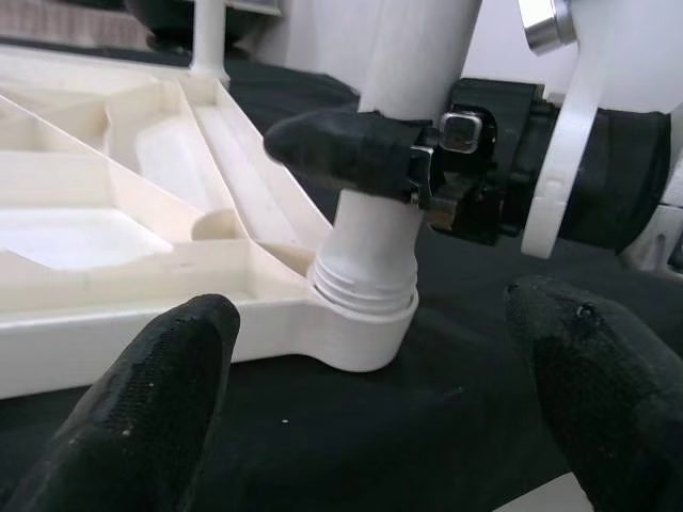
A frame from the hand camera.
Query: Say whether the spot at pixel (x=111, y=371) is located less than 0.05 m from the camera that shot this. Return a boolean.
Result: false
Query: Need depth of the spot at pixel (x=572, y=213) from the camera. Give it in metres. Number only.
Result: 0.137
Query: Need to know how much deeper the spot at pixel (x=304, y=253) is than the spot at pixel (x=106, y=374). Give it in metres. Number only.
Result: 0.129
